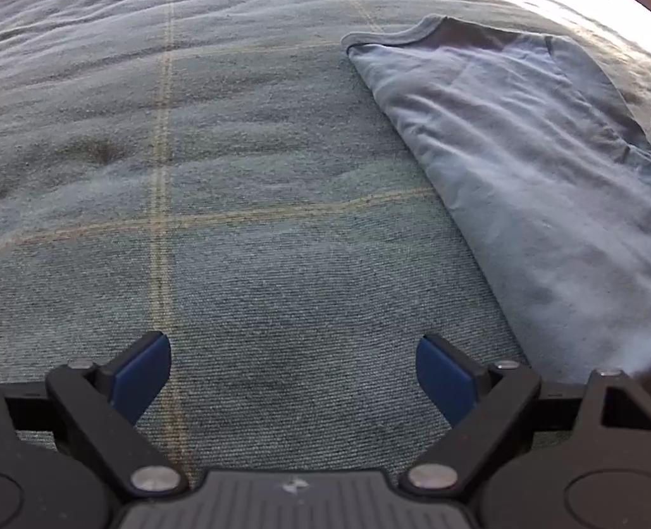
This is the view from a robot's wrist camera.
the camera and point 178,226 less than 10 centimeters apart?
Nope
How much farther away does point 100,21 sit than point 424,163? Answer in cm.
10 centimeters
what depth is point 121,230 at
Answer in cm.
20 centimeters
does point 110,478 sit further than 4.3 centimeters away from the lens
Yep
